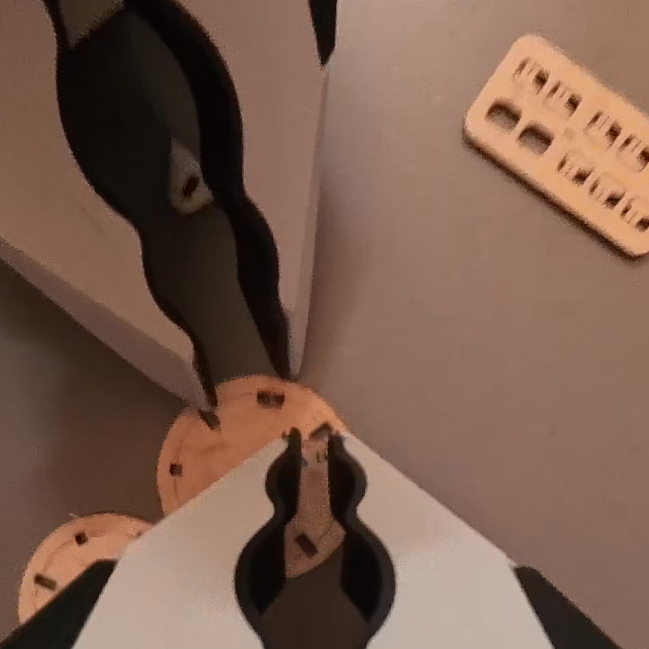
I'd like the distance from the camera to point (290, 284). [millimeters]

From where the picture was taken, point (290, 284) is about 142 mm away.

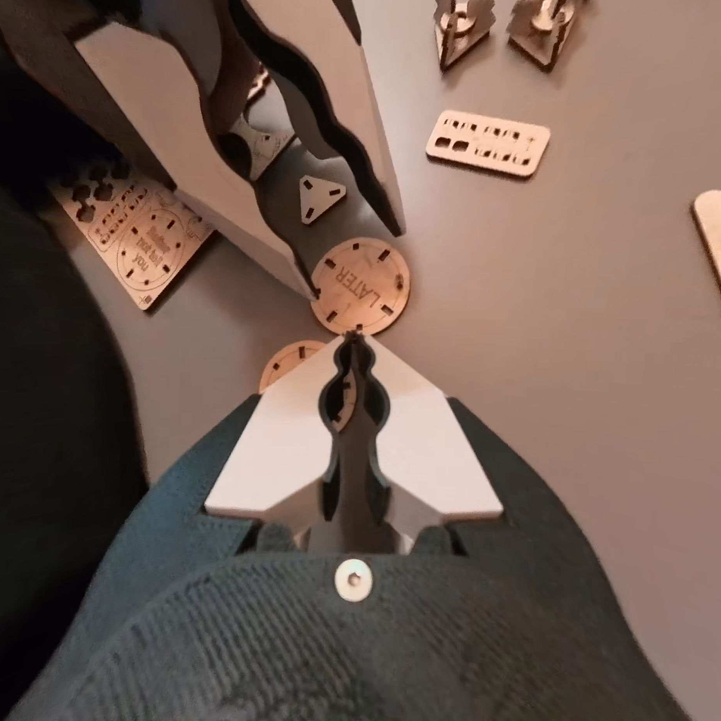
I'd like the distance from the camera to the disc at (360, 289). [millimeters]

From where the picture was taken, the disc at (360, 289) is about 160 mm away.

